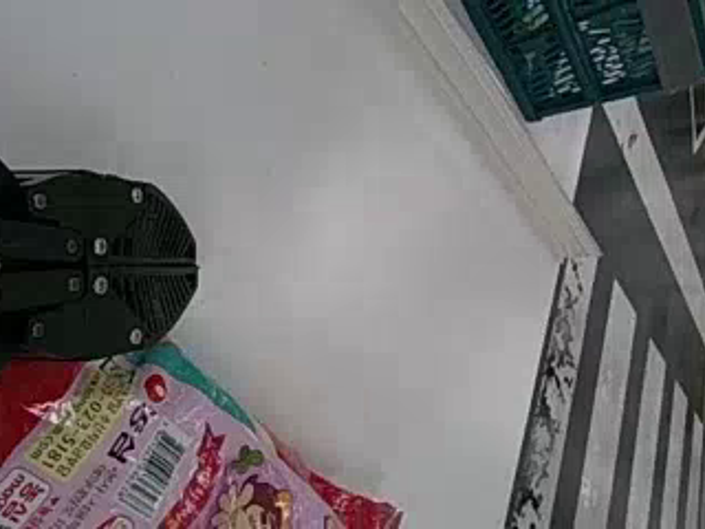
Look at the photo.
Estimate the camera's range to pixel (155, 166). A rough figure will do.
It's 23 cm away.
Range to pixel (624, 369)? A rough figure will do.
321 cm.
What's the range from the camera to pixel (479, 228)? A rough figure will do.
Looks like 44 cm.
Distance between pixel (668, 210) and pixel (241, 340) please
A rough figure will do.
roughly 482 cm
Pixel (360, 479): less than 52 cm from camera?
yes
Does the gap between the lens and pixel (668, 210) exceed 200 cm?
yes
